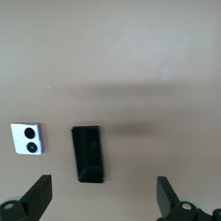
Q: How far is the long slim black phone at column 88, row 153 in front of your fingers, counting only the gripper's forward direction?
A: 11.3in
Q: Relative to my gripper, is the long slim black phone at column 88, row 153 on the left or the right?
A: Left
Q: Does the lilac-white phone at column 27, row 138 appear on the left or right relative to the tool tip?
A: Left
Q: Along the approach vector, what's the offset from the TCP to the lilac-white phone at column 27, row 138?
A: 11.8in
